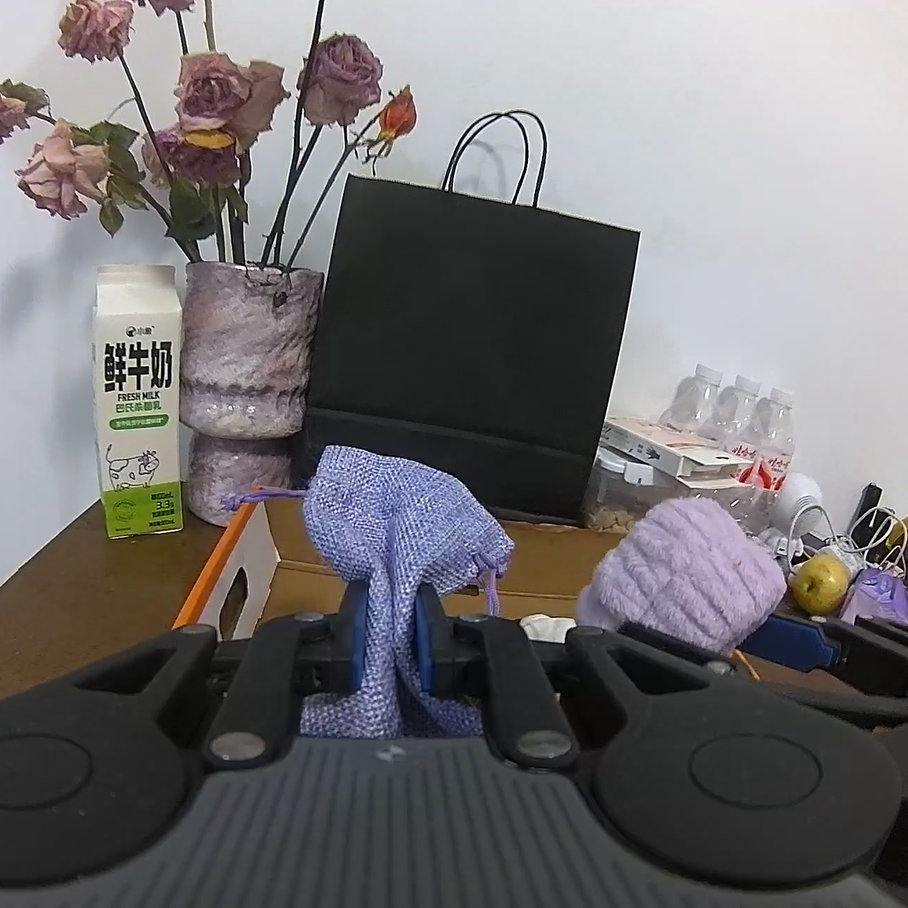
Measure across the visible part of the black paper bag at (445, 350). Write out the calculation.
Real span ≈ 24.9 cm
Edges: (317, 325), (611, 384)
Span in pixels = sqrt((611 - 317)^2 + (384 - 325)^2) = 300 px
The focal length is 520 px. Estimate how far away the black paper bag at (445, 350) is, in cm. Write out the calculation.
Distance from the camera = focal length * real span / span in pixels = 520 * 24.9 / 300 = 43.2 cm
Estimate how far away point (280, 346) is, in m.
0.415
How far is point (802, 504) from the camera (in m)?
0.494
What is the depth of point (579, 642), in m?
0.091
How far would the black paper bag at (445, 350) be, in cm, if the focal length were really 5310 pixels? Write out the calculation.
Distance from the camera = focal length * real span / span in pixels = 5310 * 24.9 / 300 = 440.7 cm
